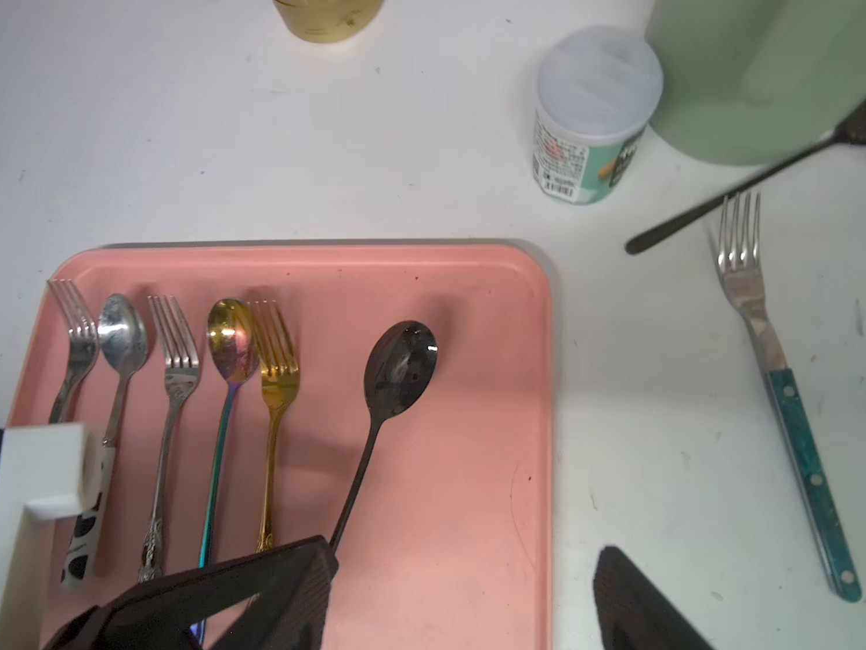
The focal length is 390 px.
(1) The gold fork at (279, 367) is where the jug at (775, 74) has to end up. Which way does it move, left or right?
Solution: left
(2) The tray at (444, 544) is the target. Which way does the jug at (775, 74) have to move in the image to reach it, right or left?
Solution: left
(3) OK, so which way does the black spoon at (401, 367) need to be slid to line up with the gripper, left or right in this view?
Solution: right
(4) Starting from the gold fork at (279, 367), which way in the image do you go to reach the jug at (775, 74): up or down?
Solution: up
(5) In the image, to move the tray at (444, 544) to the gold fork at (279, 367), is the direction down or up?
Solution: up
